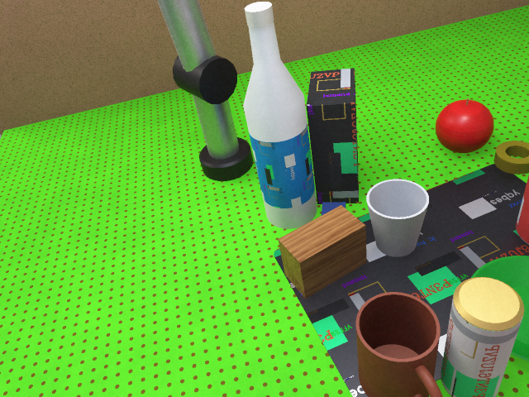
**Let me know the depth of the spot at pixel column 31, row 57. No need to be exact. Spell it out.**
Ninety-seven centimetres.

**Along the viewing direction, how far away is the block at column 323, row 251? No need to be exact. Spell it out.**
Fifty-five centimetres.

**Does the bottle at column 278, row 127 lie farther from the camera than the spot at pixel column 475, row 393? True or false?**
True.

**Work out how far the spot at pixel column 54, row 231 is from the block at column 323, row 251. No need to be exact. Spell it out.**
Forty-six centimetres.

